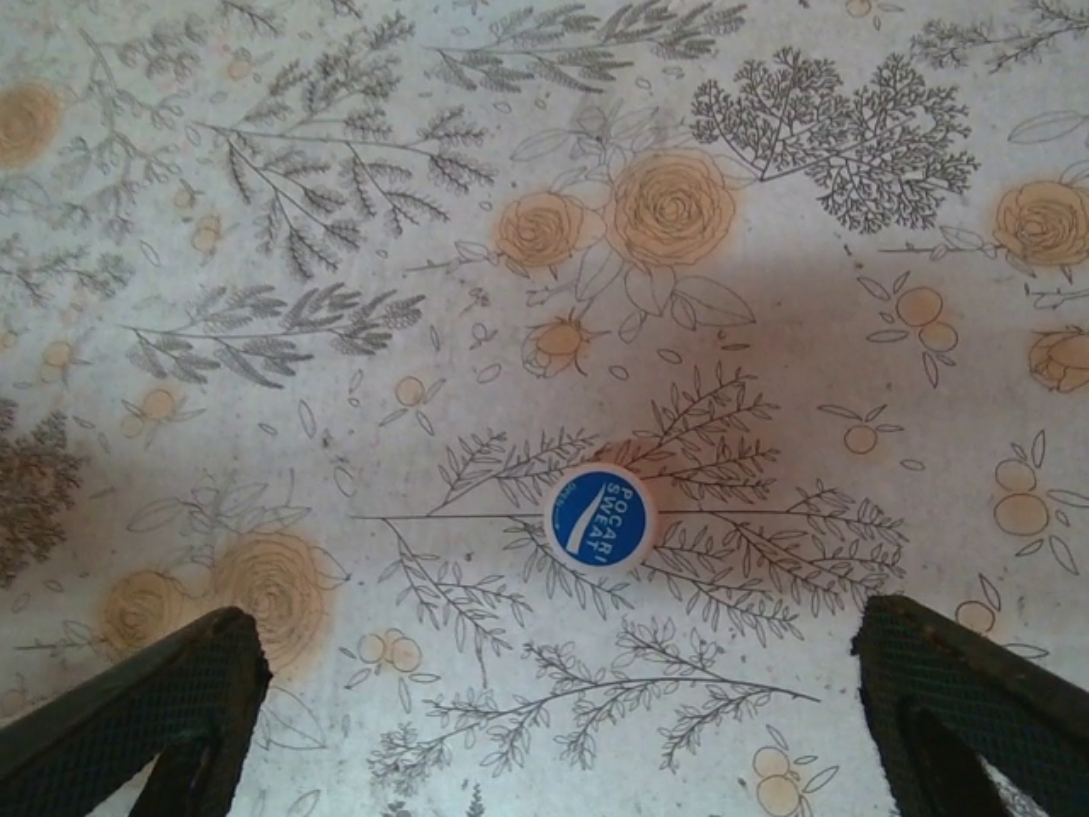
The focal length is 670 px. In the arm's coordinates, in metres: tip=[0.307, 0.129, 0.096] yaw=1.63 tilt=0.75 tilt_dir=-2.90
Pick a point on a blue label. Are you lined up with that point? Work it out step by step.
Blue label: at (599, 514)
Where the gripper would land if lowered straight down: (612, 618)
Offset right in the image ≈ -0.001 m
Offset up in the image ≈ 0.026 m
Image right, in the arm's axes = (cos(yaw), sin(yaw)) = (cos(1.63), sin(1.63)) = (-0.059, 0.998)
Image up, in the arm's axes = (-sin(yaw), cos(yaw)) = (-0.998, -0.059)
Move = offset right * image right + offset up * image up = -0.001 * (-0.059, 0.998) + 0.026 * (-0.998, -0.059) = (-0.026, -0.003) m
Target = tip + move = (0.307, 0.129) + (-0.026, -0.003) = (0.281, 0.126) m
Length of the move = sqrt((-0.026)^2 + (-0.003)^2) = 0.026 m
Lined up (within 0.02 m)? 0.026 >= 0.02, so no
